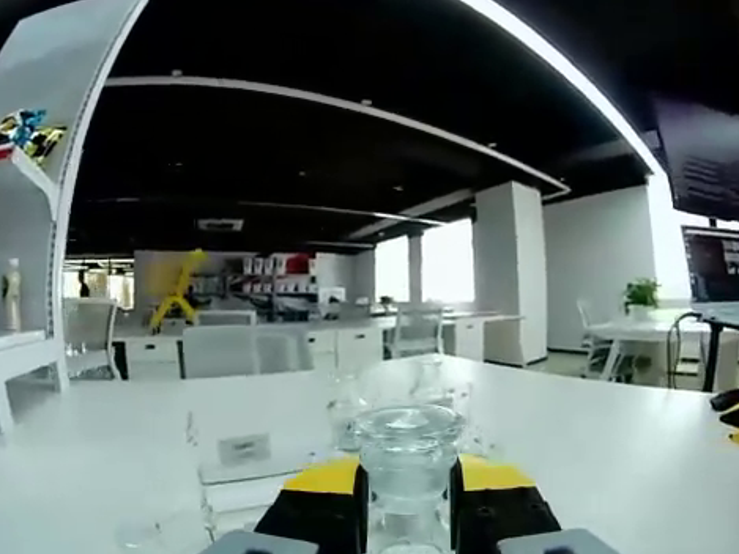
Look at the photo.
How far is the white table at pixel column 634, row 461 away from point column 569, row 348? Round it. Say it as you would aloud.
five hundred eleven centimetres
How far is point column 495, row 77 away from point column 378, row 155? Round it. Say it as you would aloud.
one hundred seventy-eight centimetres
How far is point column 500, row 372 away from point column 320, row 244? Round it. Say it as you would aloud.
four hundred ninety-seven centimetres
